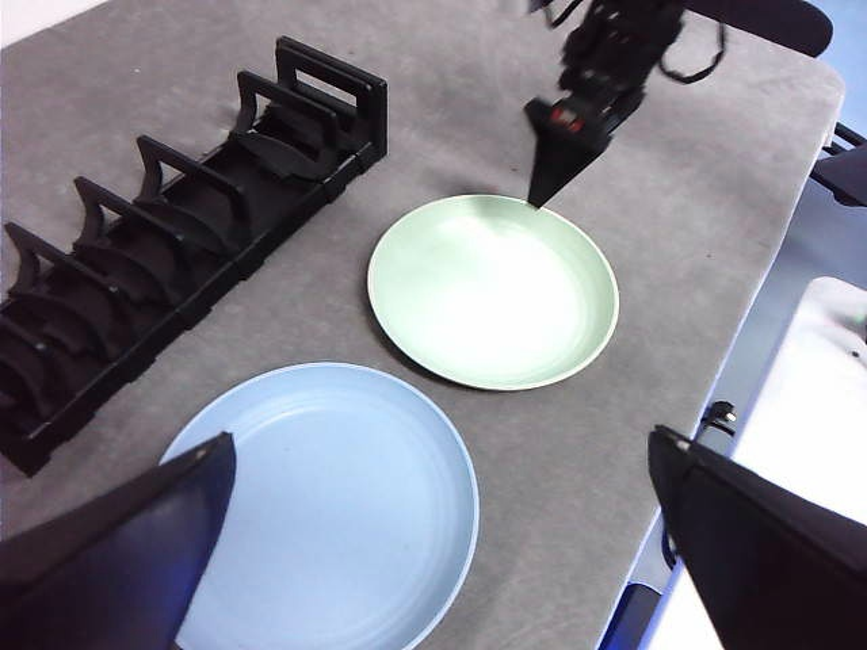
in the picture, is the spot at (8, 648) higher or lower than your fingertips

lower

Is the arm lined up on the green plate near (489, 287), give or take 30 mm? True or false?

false

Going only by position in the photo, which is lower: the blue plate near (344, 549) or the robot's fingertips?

the blue plate near (344, 549)

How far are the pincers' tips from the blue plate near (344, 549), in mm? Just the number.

279

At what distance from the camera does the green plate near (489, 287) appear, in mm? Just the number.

512

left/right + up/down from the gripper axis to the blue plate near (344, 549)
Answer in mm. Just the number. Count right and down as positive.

[-61, 191]

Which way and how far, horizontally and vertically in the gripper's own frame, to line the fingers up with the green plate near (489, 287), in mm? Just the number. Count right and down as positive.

[38, 78]

